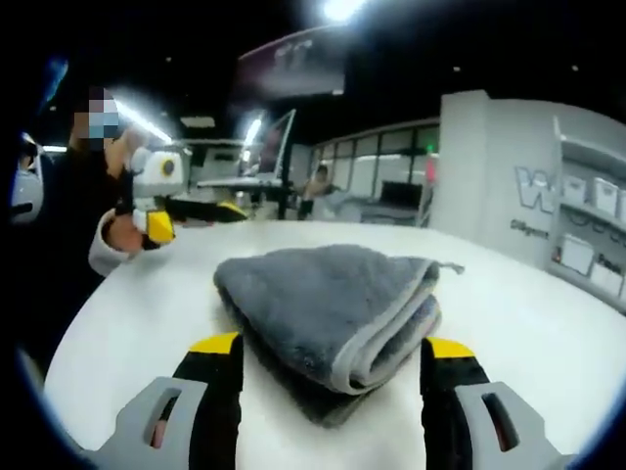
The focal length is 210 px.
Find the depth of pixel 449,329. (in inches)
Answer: ~7.8 in
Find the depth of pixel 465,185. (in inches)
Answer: ~89.8 in
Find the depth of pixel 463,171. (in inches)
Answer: ~89.5 in
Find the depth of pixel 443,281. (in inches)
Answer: ~13.6 in
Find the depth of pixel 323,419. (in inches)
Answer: ~3.7 in
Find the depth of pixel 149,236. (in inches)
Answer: ~7.3 in
